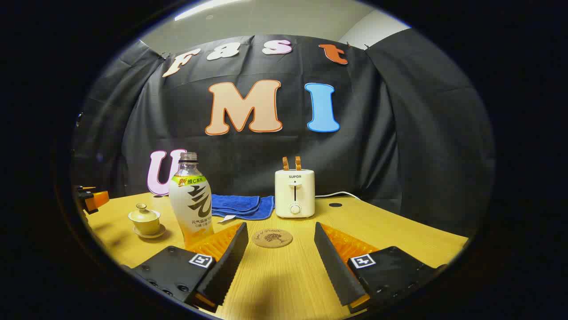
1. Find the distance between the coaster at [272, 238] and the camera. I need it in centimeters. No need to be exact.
28 centimeters
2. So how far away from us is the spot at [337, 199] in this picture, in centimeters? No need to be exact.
58 centimeters
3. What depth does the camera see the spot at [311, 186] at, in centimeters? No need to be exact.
41 centimeters
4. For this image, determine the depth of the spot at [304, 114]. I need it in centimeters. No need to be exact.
64 centimeters
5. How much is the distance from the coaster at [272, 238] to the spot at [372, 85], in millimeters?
953 millimeters
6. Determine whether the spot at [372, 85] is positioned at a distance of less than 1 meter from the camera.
yes
